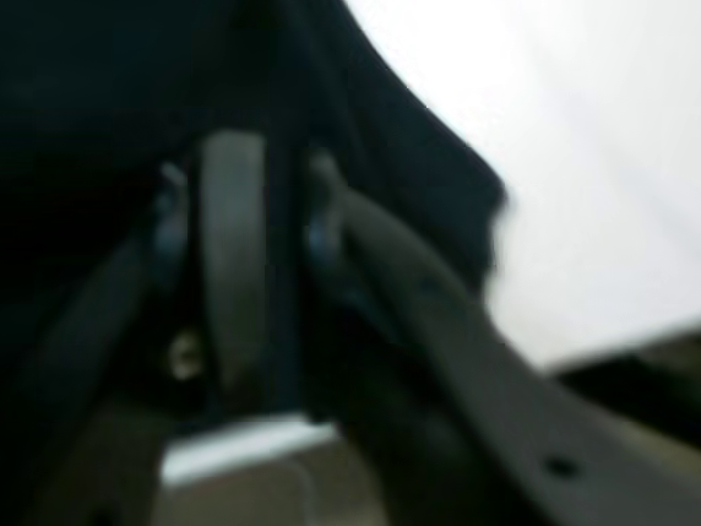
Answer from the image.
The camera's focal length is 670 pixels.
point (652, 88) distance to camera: 18.3 centimetres.
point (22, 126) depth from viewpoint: 11.3 centimetres.
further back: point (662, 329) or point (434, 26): Point (662, 329).
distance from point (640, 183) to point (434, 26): 7.1 centimetres.
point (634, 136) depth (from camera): 18.2 centimetres.
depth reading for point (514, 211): 17.1 centimetres.
